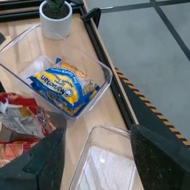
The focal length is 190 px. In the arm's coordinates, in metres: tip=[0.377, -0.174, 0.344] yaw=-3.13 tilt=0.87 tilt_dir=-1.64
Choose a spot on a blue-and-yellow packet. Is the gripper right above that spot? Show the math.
Blue-and-yellow packet: pixel (63, 84)
Spot straight below the gripper: (70, 189)
Error right in the picture ≈ -0.025 m
Error up in the picture ≈ 0.206 m
Picture right, in the arm's axes = (cos(yaw), sin(yaw)) = (cos(-3.13), sin(-3.13)) = (-1.000, -0.012)
Picture up, in the arm's axes = (-sin(yaw), cos(yaw)) = (0.012, -1.000)
Move = error right × picture right + error up × picture up = -0.025 × (-1.000, -0.012) + 0.206 × (0.012, -1.000) = (0.027, -0.206) m
Target = tip + move = (0.377, -0.174) + (0.027, -0.206) = (0.404, -0.380) m
Distance to move = √(0.027² + (-0.206)²) = 0.208 m
Lined up (within 0.02 m)? 0.208 ≥ 0.02, so no
